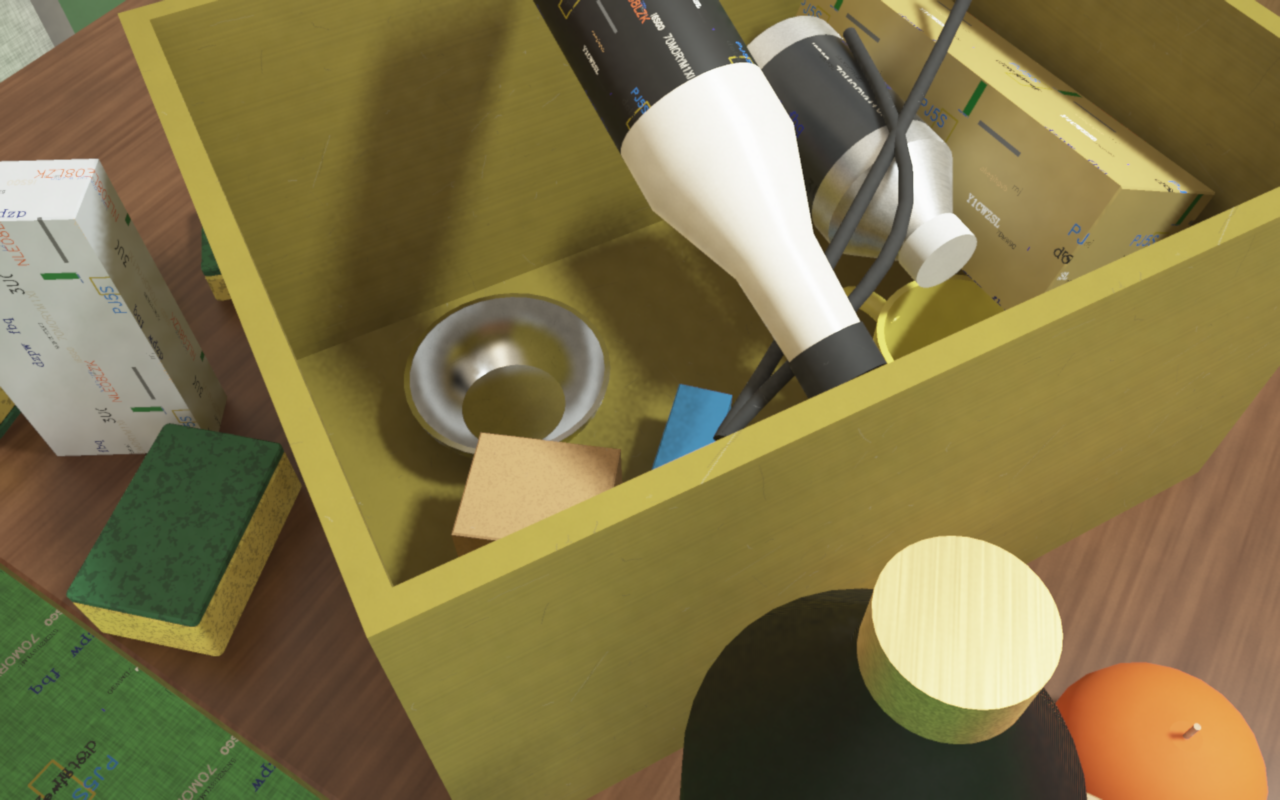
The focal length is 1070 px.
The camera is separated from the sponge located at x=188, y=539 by 19.3 inches.
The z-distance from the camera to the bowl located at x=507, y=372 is 23.1 inches.
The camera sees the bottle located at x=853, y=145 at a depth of 17.7 inches.
